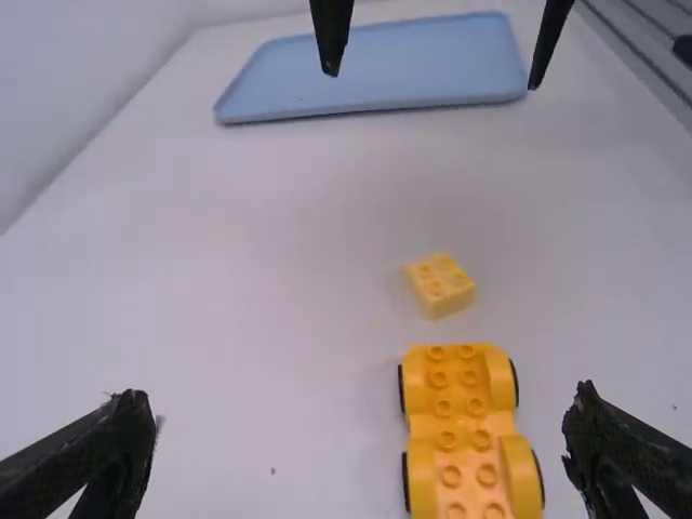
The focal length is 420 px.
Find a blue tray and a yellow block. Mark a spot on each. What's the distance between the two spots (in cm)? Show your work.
Blue tray: pixel (434, 65), depth ≈ 53.8 cm
Yellow block: pixel (442, 285), depth ≈ 26.8 cm
Difference in the image plane ≈ 27.2 cm
Depth difference = 53.8 - 26.8 = 27.0 cm
Straight-line distance = √(difference in the image plane² + depth difference²) = √(27.2² + 27.0²) = 38.3 cm
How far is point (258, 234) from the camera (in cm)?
36.5
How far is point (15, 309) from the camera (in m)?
0.347
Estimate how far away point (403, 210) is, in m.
0.357
